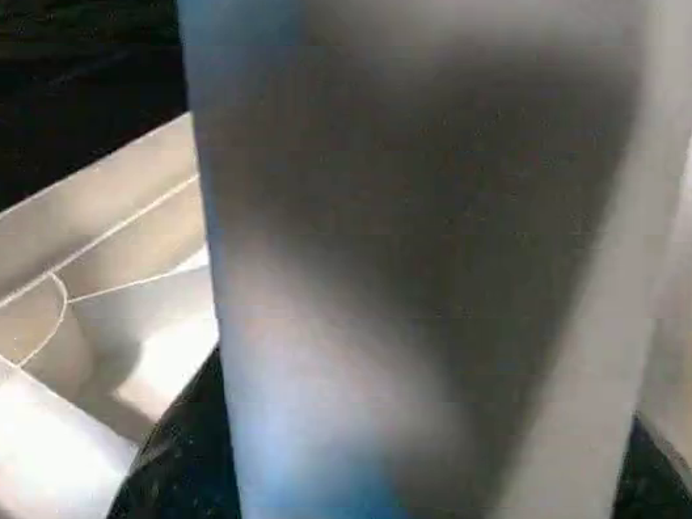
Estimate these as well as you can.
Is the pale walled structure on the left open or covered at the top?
Open
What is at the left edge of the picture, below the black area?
It is a pale, off-white structure with thin walls, one of them curved.
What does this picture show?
A large, blurry grey panel-like surface with bluish patches fills the middle of a close-up view, with pale walled compartments to its left and dark areas around it.
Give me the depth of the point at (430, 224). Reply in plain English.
In camera coordinates, the point at (430, 224) has a depth of 50 mm.
